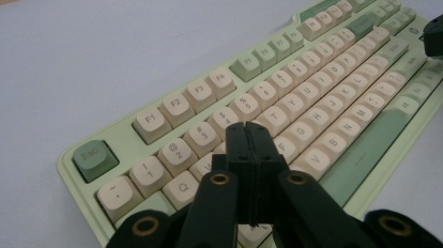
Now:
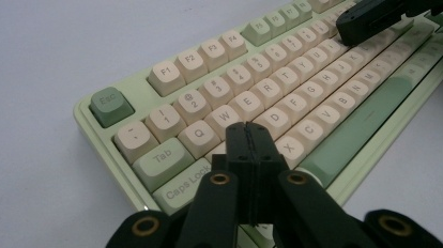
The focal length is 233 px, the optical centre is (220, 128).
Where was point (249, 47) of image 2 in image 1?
[238, 83]
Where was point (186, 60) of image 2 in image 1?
[172, 105]
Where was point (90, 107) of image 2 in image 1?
[73, 160]
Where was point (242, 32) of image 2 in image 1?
[231, 67]
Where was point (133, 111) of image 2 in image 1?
[117, 162]
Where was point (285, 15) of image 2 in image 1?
[275, 47]
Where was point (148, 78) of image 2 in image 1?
[133, 124]
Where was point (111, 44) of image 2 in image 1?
[101, 77]
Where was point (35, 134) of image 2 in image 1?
[22, 180]
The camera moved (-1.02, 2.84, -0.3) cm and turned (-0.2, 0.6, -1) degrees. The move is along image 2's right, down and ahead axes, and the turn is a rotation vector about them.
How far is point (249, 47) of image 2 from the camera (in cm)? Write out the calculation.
Match in image 1: (238, 83)
Lens distortion: small
Without the rotation = (238, 83) rotated by (0.2, -0.6, 1) degrees = (236, 82)
Parallax in y = 82 − 47 = 35 px
Pixels from centre = 82 − 128 = -46 px
Depth = (focal length × move down − pixels from centre × move ahead) ÷ parallax = (233 × 2.84 − (-46) × (-0.3)) ÷ 35 = (661.72 − 13.8) ÷ 35 = 647.92 ÷ 35 = 18.5 cm
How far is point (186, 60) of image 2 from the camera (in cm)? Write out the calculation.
Match in image 1: (172, 105)
Lens distortion: small
Without the rotation = (172, 105) rotated by (0.2, -0.6, 1) degrees = (170, 103)
Parallax in y = 103 − 60 = 43 px
Pixels from centre = 103 − 128 = -25 px
Depth = (focal length × move down − pixels from centre × move ahead) ÷ parallax = (233 × 2.84 − (-25) × (-0.3)) ÷ 43 = (661.72 − 7.5) ÷ 43 = 654.22 ÷ 43 = 15.2 cm
